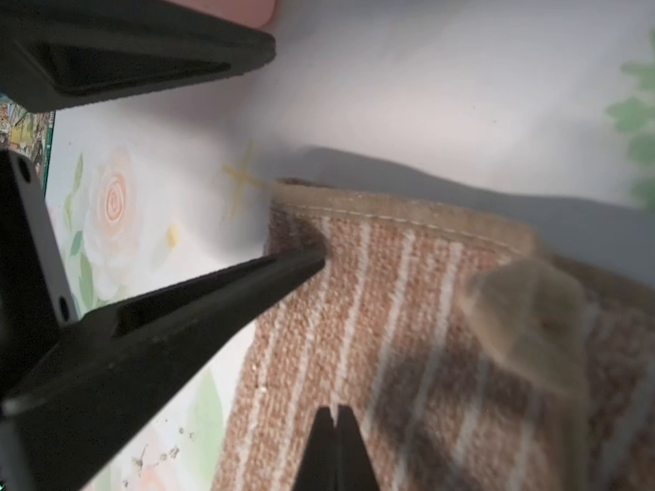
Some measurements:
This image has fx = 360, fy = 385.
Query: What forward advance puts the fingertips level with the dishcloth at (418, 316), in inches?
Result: 0.6 in.
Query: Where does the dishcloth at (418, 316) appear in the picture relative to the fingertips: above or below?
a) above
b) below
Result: a)
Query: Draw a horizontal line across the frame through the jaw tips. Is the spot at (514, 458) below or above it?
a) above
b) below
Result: b)
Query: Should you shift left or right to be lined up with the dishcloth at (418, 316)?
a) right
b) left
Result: a)
